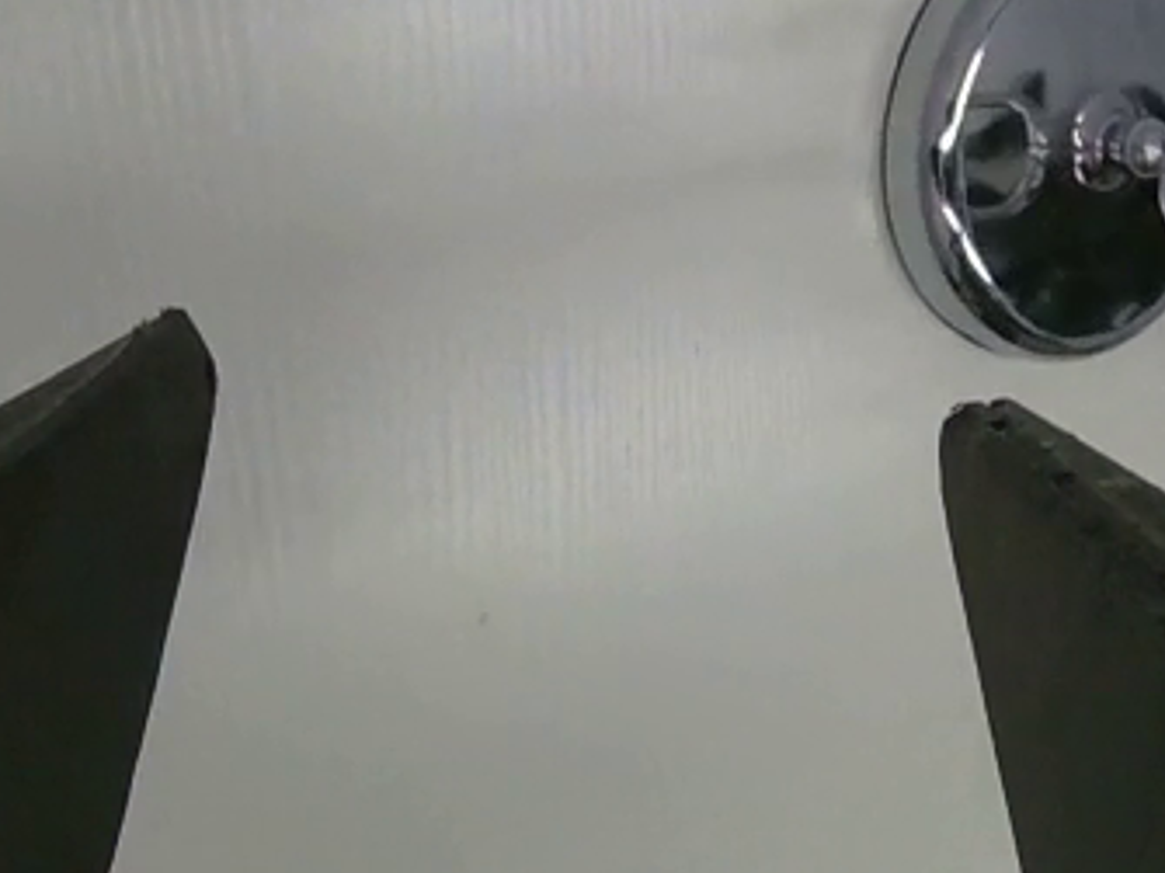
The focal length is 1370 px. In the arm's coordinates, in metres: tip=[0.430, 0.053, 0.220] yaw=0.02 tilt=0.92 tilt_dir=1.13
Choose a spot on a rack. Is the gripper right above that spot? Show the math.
Rack: pixel (1062, 123)
Going straight down, the gripper lands at: (179, 283)
Gap right in the image: about 0.266 m
Gap up in the image: about 0.039 m
Image right, in the arm's axes = (cos(yaw), sin(yaw)) = (cos(0.02), sin(0.02)) = (1.000, 0.020)
Image up, in the arm's axes = (-sin(yaw), cos(yaw)) = (-0.020, 1.000)
Move = gap right * image right + gap up * image up = 0.266 * (1.000, 0.020) + 0.039 * (-0.020, 1.000) = (0.265, 0.044) m
New position = tip + move = (0.430, 0.053) + (0.265, 0.044) = (0.695, 0.097) m
Length of the move = sqrt(0.265^2 + 0.044^2) = 0.269 m
Lined up (within 0.02 m)? 0.269 >= 0.02, so no
